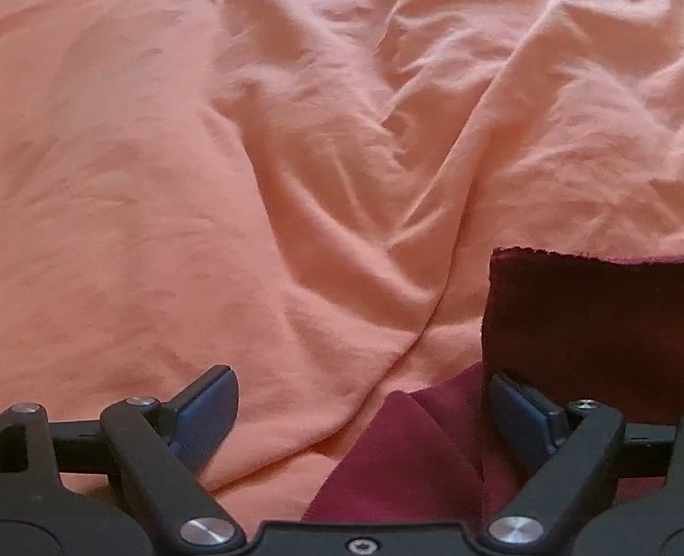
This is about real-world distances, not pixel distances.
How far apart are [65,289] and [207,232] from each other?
6.6 centimetres

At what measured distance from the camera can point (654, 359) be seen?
12.3 cm

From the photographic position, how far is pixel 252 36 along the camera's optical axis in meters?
0.422

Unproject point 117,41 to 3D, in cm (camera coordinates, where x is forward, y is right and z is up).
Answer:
(40.7, -20.2, 20.6)

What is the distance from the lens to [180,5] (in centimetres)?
49.6

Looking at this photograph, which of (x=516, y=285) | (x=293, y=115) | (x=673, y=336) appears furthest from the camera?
(x=293, y=115)

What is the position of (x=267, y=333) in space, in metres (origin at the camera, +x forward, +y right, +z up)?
(0.183, -0.026, -0.019)

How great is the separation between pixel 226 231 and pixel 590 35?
0.976 ft

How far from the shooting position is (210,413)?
0.413 feet

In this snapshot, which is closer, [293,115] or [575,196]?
[575,196]

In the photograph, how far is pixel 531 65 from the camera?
0.971ft

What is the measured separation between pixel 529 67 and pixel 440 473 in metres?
0.260

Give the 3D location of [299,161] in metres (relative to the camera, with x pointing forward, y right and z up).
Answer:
(0.274, -0.023, 0.061)

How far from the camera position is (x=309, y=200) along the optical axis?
25.5 centimetres

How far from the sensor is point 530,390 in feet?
0.398

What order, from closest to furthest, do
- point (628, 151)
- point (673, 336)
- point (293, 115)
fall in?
point (673, 336) < point (628, 151) < point (293, 115)

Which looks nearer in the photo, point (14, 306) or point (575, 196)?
point (14, 306)

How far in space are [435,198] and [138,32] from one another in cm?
35.2

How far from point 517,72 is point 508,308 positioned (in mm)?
205

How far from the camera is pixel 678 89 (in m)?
0.282

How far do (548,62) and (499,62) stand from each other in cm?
3.2

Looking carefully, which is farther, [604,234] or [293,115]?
[293,115]

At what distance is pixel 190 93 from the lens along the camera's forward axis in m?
0.333
